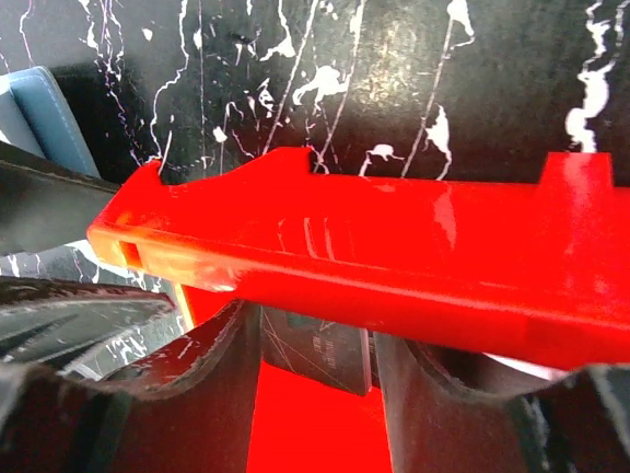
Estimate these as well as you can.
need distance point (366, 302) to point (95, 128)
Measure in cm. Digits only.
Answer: 19.3
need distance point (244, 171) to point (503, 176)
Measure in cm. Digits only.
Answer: 8.3
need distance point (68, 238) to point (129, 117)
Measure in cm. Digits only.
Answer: 6.3
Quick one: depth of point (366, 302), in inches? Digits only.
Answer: 3.3
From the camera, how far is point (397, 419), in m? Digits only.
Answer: 0.101
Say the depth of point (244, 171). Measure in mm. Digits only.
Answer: 147
